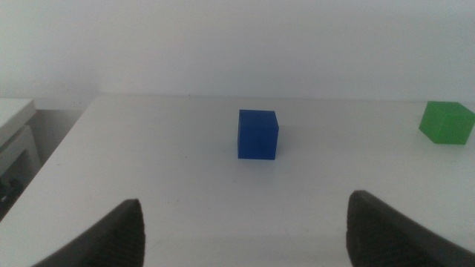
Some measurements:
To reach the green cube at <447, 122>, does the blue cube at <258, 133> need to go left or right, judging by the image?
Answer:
right
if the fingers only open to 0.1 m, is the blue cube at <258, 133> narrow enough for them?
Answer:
yep
